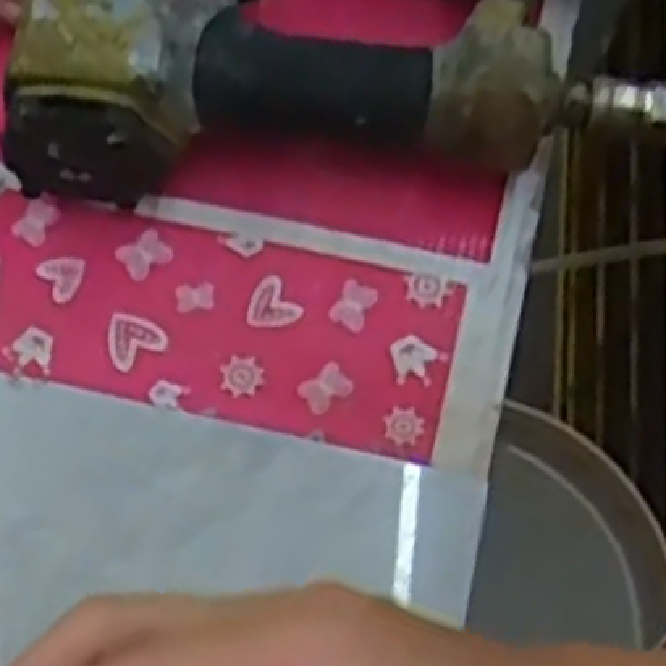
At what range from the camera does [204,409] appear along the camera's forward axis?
0.459 metres

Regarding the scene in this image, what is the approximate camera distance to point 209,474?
0.434m

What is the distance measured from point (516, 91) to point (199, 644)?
10.11 inches

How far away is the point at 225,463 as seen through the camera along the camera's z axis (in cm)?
43.6

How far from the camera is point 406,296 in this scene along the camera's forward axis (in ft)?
1.583

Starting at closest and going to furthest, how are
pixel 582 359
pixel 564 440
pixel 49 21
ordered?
pixel 49 21, pixel 564 440, pixel 582 359

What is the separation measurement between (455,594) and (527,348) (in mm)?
873

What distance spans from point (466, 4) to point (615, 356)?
0.534 metres

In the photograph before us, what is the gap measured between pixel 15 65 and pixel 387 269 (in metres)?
0.154

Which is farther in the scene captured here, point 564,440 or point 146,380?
point 564,440

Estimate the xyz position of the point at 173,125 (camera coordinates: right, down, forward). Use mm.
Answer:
(-57, -74, 457)

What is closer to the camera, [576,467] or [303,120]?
[303,120]

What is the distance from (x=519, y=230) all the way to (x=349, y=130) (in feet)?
0.245

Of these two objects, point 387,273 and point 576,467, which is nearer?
point 387,273

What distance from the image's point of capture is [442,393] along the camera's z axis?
1.520ft

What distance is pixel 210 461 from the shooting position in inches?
17.14

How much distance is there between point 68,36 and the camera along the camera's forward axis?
1.467 feet

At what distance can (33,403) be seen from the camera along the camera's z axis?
438 mm

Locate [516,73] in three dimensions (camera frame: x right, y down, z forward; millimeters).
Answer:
(62, -89, 457)

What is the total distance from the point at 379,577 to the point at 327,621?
0.155 meters

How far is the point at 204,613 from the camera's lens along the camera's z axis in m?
0.282

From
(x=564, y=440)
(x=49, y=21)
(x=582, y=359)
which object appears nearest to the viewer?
(x=49, y=21)

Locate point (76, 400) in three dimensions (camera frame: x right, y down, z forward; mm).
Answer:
(-90, 23, 442)
